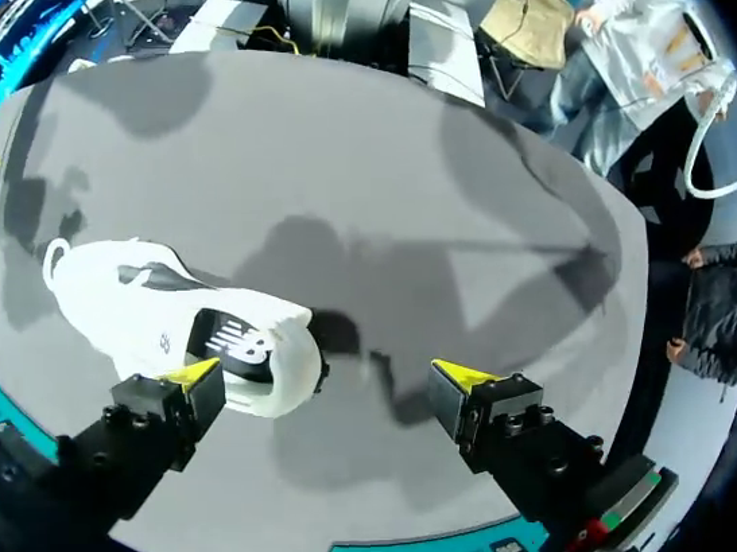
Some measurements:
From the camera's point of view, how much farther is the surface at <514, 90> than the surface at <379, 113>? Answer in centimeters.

Just about 98.4 centimetres.

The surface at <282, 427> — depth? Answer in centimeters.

Looks like 25.1 centimetres.

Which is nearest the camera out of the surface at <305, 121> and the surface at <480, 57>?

The nearer one is the surface at <305, 121>.

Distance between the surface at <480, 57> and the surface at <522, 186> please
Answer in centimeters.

146.4 centimetres

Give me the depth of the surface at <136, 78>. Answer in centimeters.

21.8 centimetres, roughly.

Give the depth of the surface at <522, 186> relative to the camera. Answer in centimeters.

That's 32.7 centimetres.

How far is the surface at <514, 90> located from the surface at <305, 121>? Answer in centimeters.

Just about 166.5 centimetres.

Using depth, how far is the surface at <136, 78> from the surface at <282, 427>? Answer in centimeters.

Roughly 48.3 centimetres.

